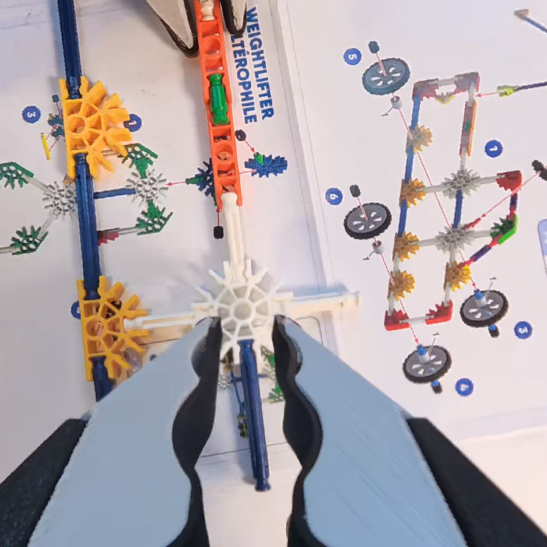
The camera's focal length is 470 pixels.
Operator: If you stretched a string from the point at x=47, y=465 straight to the point at x=507, y=353, how long would it be? Don't use digits.
Robot: one hundred sixty-four millimetres
Operator: Estimate the distance from the camera to the point at x=438, y=1. Don't use digits.
Robot: two hundred thirteen millimetres
Operator: From this vantage point, how far off is the point at x=14, y=67? Don't use digits.
Robot: one hundred ninety-seven millimetres
Operator: Please tell me the depth of the point at x=279, y=67 as seen from the camera. Don't use digits.
Robot: two hundred three millimetres
Operator: Tell me if the point at x=434, y=272 is beyond 100 millimetres from the camera. Yes or no?
Robot: yes
Operator: Range to the point at x=441, y=241? Don't use digits.
Robot: one hundred eighty-nine millimetres
Operator: does the point at x=507, y=353 sit closer to the lens than the point at x=47, y=465 does
Yes or no?
Robot: no
Operator: Please estimate how far the point at x=438, y=1 lies from the point at x=279, y=67. Don't use digits.
Robot: sixty-eight millimetres
